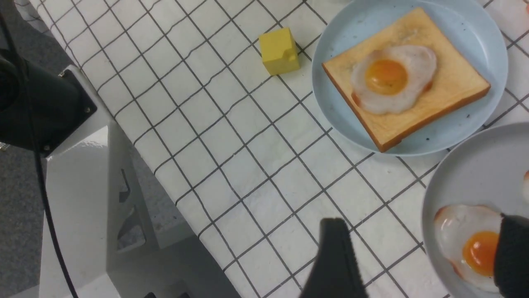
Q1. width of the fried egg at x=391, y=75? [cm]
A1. 7.6 centimetres

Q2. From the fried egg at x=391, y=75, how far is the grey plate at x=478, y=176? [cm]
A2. 12.6 centimetres

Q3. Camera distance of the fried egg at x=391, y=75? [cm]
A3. 37.1 centimetres

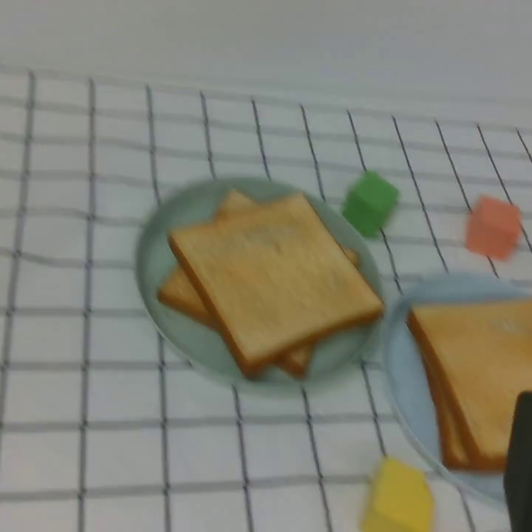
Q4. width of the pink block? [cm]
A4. 4.6 centimetres

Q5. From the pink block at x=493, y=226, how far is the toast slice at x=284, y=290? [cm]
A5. 21.3 centimetres

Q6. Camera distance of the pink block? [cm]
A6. 58.1 centimetres

